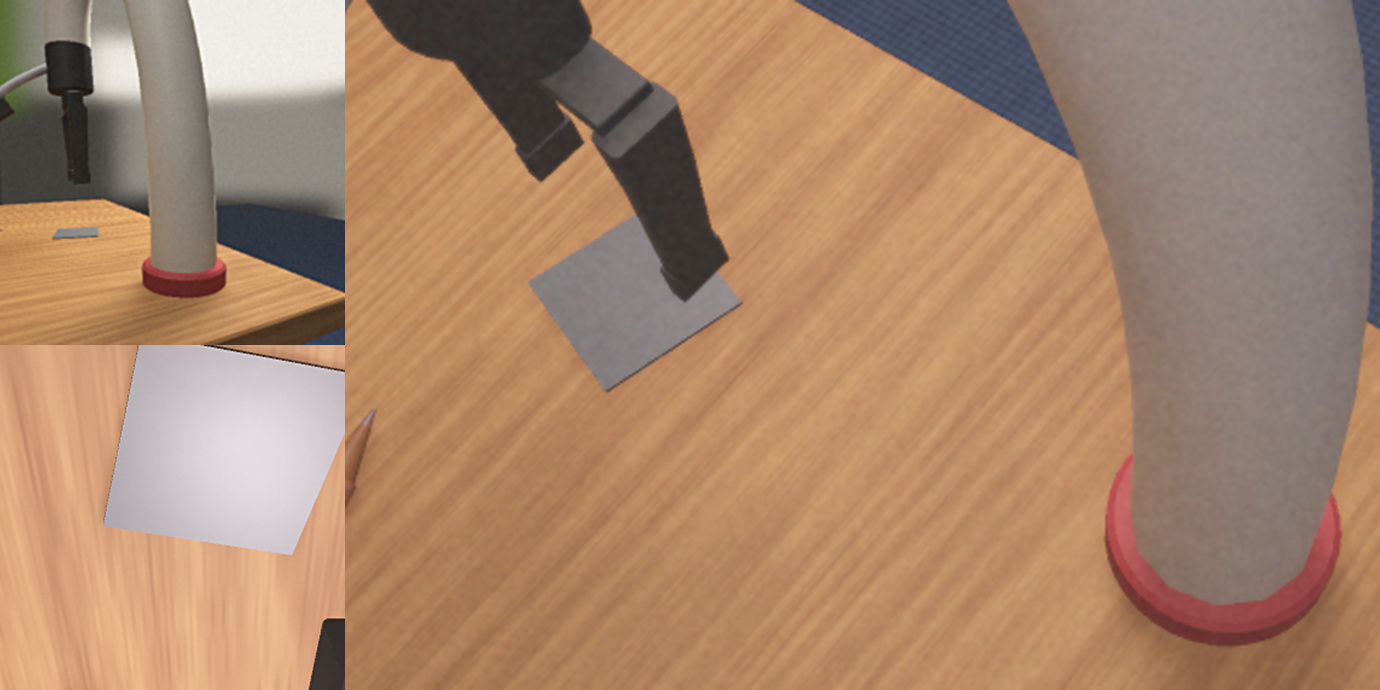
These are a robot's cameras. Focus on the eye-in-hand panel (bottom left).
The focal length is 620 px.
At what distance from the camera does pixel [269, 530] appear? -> 23.5 centimetres
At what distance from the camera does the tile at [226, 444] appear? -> 21.3 centimetres
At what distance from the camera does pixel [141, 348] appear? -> 19.3 centimetres
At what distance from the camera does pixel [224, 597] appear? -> 25.7 centimetres
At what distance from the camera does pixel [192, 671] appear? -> 28.2 centimetres
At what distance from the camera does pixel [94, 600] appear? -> 25.5 centimetres
